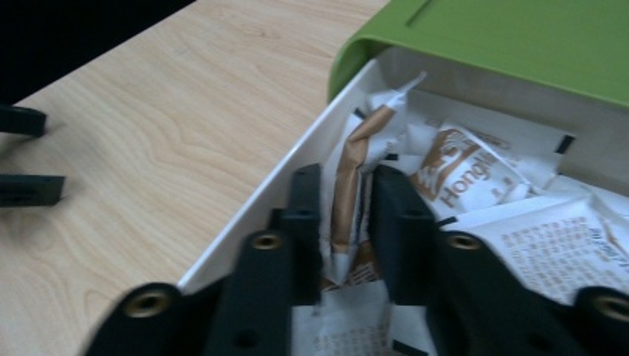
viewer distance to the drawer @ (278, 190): 8.6 cm
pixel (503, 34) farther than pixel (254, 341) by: 5.9 cm
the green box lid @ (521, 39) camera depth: 10.5 cm
